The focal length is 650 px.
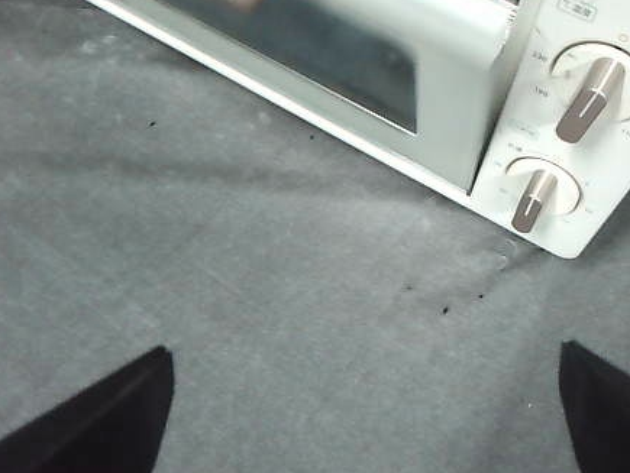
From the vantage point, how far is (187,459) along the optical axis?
1.074ft

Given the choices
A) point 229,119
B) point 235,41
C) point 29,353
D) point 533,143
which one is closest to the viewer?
point 533,143

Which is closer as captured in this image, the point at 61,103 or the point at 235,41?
the point at 235,41

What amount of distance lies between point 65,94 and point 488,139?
0.274 m

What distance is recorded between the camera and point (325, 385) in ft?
1.121

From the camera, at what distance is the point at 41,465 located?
0.085 m

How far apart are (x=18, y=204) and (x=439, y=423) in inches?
10.50

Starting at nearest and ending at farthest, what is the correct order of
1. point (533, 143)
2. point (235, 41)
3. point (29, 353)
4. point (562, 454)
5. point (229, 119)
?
1. point (533, 143)
2. point (562, 454)
3. point (29, 353)
4. point (235, 41)
5. point (229, 119)

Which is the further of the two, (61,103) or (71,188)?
(61,103)

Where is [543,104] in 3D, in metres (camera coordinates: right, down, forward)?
(0.094, -0.054, 0.262)

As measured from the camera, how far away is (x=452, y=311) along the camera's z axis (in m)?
0.358

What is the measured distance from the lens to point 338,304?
36.1 centimetres

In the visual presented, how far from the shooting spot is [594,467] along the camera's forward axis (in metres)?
0.105

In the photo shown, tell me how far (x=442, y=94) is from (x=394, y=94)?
0.035m

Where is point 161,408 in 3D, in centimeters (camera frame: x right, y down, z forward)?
(-2.7, 3.0, 12.0)

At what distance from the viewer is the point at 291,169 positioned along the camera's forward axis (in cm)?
40.1

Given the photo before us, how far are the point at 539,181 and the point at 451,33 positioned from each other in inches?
3.18

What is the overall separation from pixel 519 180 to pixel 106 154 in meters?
0.247

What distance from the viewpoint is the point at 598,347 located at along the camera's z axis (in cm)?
34.6

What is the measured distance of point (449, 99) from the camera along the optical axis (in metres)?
0.296

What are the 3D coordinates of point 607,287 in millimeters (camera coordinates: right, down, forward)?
(166, 29, 362)

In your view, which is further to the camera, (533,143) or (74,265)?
(74,265)

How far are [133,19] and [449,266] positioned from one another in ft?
0.852
